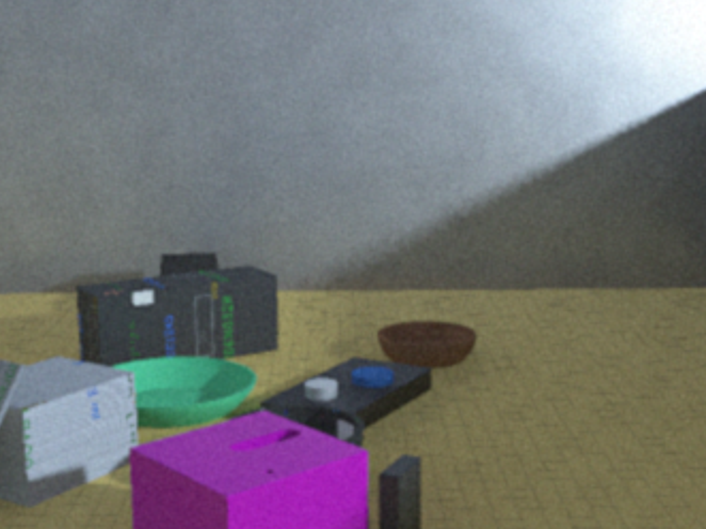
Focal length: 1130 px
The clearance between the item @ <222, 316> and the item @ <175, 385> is 37 millimetres.
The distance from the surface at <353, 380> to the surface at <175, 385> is 162 millimetres.
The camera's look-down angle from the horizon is 11°.
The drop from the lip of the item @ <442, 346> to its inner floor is 19 millimetres.
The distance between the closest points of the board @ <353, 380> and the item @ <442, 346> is 37 millimetres.
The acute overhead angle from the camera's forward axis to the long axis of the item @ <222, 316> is 58°.
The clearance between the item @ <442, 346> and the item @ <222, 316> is 99 millimetres.
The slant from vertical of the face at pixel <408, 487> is 0°.
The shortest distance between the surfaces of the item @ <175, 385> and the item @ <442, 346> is 145 millimetres.
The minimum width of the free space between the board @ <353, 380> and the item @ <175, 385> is 18 millimetres.
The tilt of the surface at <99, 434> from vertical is 0°.
